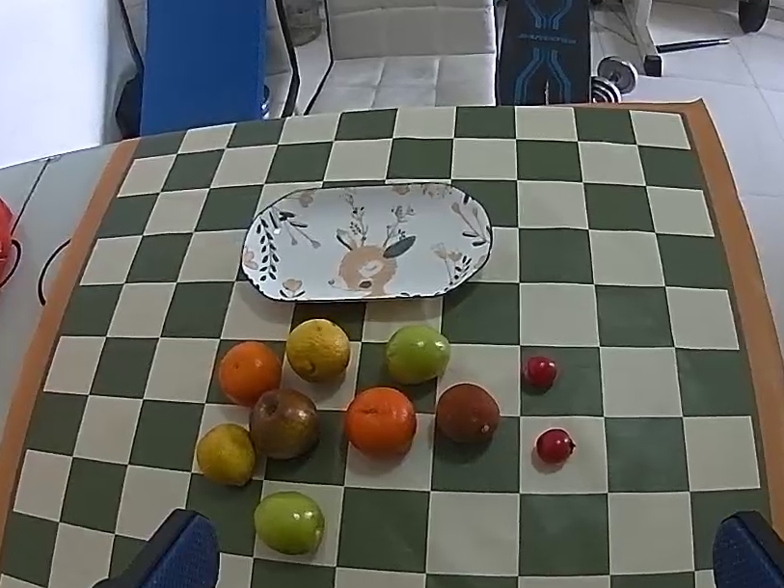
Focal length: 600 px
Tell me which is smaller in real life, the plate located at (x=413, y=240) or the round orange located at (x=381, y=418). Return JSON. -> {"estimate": "round orange"}
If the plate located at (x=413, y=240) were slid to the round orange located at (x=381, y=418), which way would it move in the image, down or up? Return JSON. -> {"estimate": "down"}
